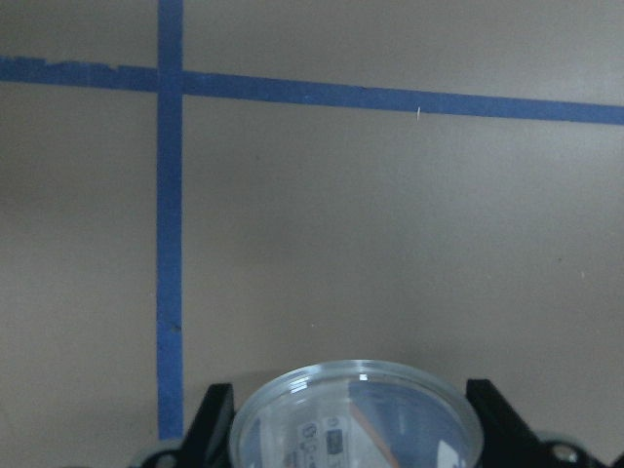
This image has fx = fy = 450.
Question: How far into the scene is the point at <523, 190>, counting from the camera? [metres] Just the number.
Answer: 0.224

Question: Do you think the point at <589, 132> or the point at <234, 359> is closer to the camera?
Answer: point at <234, 359>

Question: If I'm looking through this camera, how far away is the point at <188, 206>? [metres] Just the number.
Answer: 0.189

